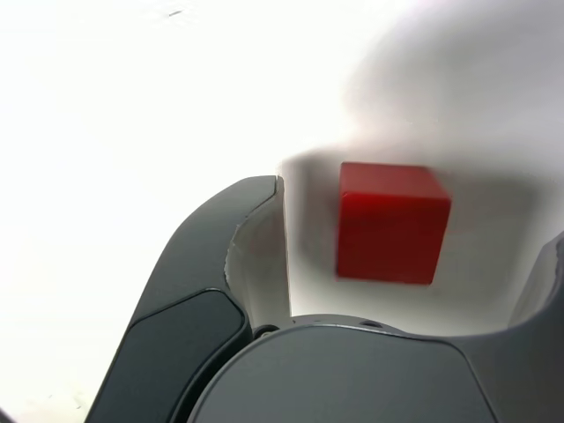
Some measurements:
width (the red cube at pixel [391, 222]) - 1.5 in
